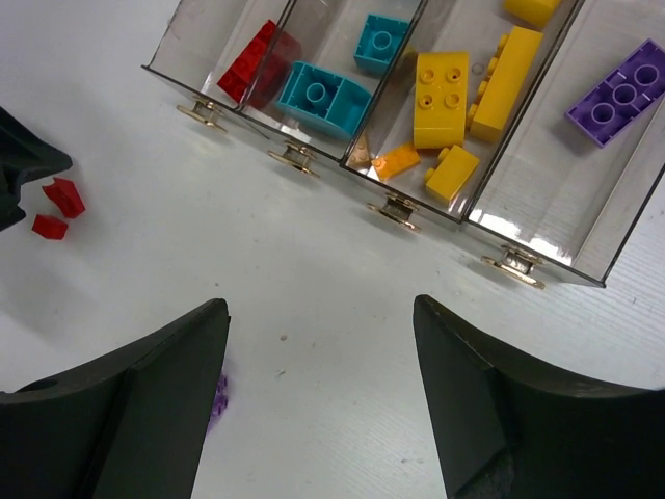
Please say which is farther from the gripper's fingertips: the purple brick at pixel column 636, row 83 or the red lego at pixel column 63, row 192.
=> red lego
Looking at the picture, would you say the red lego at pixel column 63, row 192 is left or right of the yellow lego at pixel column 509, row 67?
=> left
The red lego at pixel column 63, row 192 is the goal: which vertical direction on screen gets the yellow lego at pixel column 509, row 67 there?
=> down
